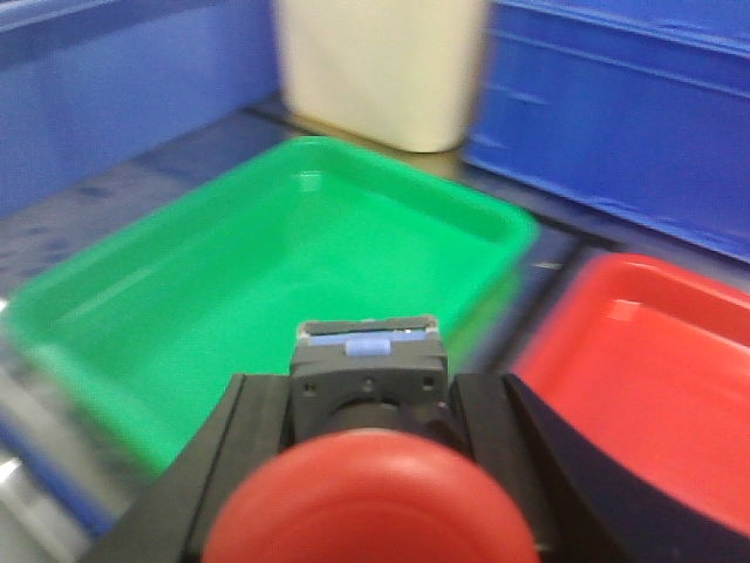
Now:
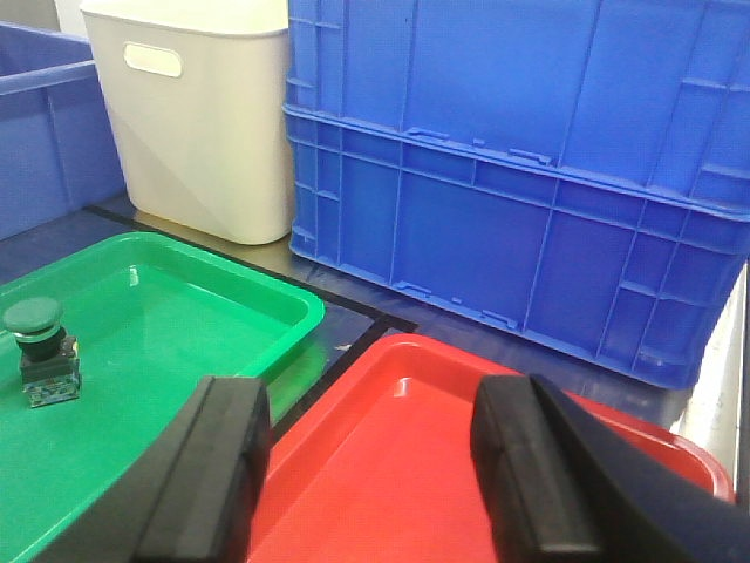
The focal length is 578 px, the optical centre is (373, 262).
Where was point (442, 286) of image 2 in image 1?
[654, 204]
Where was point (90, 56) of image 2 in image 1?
out of view
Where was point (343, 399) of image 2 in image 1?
[586, 323]
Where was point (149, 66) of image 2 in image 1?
out of view
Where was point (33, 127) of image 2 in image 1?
[200, 20]
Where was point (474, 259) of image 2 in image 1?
[705, 174]
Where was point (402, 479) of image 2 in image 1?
[658, 410]
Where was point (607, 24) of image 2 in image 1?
out of view
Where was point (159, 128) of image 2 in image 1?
[337, 20]
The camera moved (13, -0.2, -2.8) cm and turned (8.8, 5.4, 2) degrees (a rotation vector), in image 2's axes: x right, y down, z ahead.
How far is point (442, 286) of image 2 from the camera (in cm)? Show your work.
Same point in image 1: (654, 204)
Lens distortion: small
With the camera's turn undone = (654, 204) rotated by (-8.8, -5.4, -2) degrees = (588, 285)
Disparity in x = 588 − 442 = 146 px
Pixels from centre = 588 − 373 = 215 px
Depth = (focal length × move right − pixels from centre × move ahead) / disparity = (578 × 13 − 215 × (-2.8)) / 146 = (7514 − (-602)) / 146 = 8116 / 146 = 55.6 cm
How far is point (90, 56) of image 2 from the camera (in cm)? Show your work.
Same point in image 1: out of view, so can't triangulate
Depth by eye ≈ 75.7 cm
